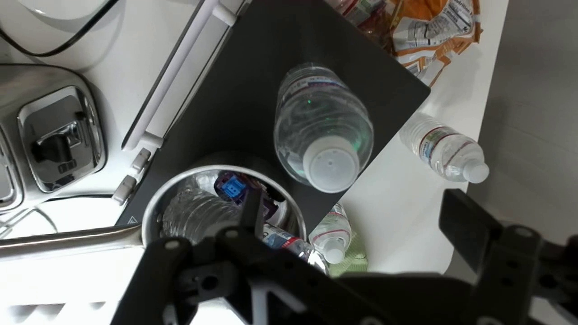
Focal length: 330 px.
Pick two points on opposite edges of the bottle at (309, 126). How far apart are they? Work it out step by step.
True size ~ 6.1 cm
Endpoints: (274, 123), (374, 133)
Size in the image = sqrt((374 - 274)**2 + (133 - 123)**2) = 100 px
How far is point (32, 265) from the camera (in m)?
0.660
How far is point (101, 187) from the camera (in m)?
0.594
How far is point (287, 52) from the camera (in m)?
0.321
